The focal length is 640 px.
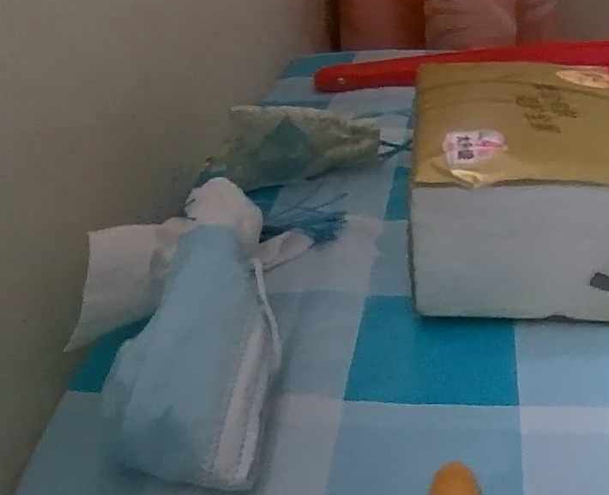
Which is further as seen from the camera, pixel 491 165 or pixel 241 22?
pixel 241 22

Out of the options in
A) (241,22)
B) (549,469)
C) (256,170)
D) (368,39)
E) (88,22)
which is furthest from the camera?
(368,39)

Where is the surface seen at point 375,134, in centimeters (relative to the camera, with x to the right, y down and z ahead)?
(3.5, -5.9, 32.8)

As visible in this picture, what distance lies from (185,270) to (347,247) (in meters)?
0.089

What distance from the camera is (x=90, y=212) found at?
0.257 metres

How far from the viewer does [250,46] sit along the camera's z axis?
1.449 feet

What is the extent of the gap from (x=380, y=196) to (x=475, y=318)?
10.3 cm

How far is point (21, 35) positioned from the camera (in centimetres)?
20.3

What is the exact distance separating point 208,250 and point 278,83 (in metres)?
0.304

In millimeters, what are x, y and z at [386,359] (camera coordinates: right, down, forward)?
(28, 38, 214)

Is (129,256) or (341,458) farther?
(129,256)

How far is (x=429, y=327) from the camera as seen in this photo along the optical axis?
226mm

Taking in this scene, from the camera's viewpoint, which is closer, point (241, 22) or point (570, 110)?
point (570, 110)

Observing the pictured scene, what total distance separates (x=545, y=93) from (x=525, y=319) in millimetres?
97

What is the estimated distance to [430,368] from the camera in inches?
8.18

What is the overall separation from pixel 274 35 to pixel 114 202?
26.7cm

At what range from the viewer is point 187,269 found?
20.9 cm

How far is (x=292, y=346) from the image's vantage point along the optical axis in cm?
22.7

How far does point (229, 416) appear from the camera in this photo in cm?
17.6

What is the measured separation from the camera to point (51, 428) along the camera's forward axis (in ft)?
0.691

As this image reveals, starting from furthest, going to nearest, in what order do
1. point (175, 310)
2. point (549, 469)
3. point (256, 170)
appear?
point (256, 170) > point (175, 310) > point (549, 469)

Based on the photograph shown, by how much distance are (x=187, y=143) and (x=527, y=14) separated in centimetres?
46.7

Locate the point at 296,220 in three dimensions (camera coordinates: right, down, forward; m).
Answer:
(-0.004, -0.012, 0.294)
